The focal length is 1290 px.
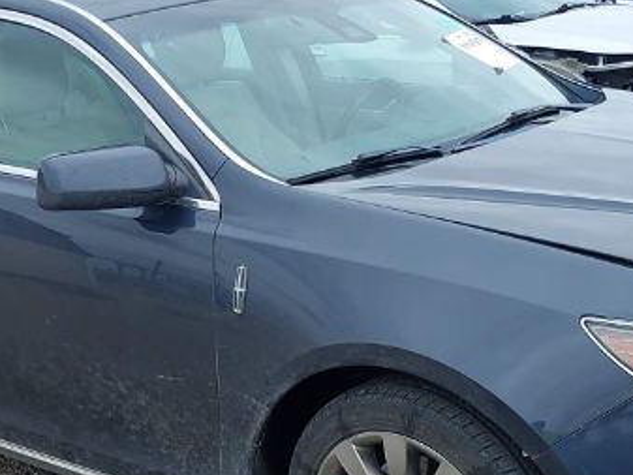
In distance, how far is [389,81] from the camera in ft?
13.2

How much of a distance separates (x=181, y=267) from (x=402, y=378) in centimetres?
69

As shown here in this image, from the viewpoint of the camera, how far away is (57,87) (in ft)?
12.2

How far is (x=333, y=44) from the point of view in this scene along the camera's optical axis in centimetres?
403

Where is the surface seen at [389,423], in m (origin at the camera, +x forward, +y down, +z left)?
(2.99, 0.43, -0.17)

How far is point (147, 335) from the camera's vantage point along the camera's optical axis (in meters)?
3.43

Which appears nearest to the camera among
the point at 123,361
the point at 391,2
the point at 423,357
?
the point at 423,357

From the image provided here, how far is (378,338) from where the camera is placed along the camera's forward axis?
2944 mm

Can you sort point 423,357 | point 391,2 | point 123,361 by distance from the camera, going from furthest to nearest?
1. point 391,2
2. point 123,361
3. point 423,357

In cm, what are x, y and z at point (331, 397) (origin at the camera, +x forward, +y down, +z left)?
(323, 40, -4)

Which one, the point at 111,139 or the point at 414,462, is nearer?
the point at 414,462

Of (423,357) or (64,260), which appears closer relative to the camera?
(423,357)

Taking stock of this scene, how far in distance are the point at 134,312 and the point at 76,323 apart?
0.23m

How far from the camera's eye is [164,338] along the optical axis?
3394mm

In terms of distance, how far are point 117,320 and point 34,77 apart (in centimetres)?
80

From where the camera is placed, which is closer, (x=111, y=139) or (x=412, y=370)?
(x=412, y=370)

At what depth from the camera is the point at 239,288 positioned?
10.6 feet

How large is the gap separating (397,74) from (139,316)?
3.95 ft

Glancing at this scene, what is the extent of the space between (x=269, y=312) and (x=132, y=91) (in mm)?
796

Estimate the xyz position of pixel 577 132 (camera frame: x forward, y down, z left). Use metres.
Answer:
(3.88, -0.31, -0.78)

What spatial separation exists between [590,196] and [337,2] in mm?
1416

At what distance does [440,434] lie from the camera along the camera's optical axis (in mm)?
2895

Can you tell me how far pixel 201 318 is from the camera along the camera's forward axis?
330 centimetres
